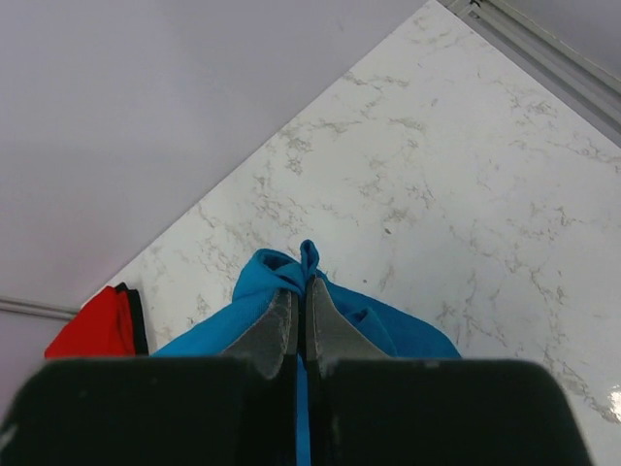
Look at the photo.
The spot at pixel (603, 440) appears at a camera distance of 36cm.
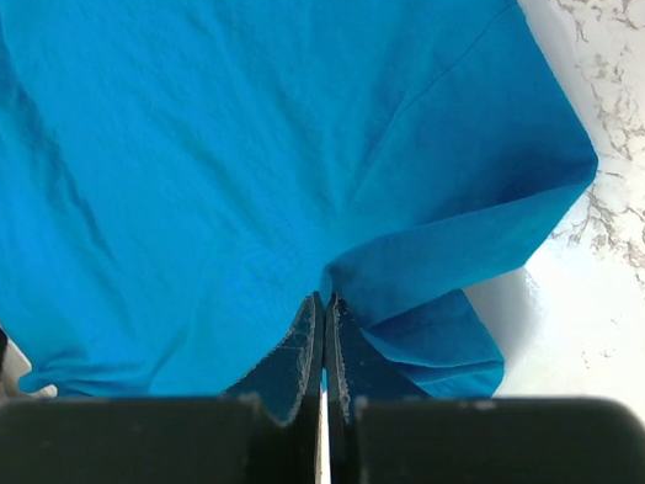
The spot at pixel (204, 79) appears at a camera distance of 26cm.
